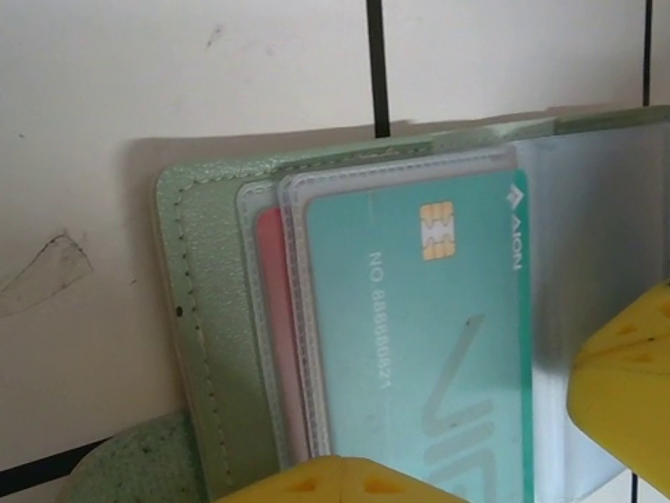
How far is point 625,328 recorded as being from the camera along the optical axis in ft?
0.40

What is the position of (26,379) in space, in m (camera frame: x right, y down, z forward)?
(-0.046, 0.019, 0.079)

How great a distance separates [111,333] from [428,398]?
0.06 m

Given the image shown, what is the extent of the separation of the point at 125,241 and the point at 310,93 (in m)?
0.04

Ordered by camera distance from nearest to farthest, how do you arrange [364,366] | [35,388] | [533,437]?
1. [35,388]
2. [364,366]
3. [533,437]

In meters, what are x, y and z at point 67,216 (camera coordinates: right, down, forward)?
(-0.040, -0.005, 0.081)

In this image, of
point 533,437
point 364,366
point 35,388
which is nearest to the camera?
point 35,388

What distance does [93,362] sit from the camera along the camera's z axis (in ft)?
0.28

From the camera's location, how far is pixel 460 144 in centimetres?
11.6

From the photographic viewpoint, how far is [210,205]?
0.09 meters

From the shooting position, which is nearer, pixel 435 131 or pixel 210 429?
pixel 210 429

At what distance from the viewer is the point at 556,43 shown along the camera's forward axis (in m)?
0.14

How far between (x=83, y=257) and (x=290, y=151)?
39 mm

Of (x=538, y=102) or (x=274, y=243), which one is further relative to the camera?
(x=538, y=102)

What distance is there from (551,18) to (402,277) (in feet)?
0.26

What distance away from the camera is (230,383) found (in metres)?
0.09

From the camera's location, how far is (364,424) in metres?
0.10

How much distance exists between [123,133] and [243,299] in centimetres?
3.2

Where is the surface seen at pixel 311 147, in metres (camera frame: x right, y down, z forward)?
(-0.004, -0.019, 0.102)

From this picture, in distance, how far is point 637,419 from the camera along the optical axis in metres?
0.10

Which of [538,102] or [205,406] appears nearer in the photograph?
[205,406]

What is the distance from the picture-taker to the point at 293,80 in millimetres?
100

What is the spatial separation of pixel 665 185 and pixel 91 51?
15.6 centimetres
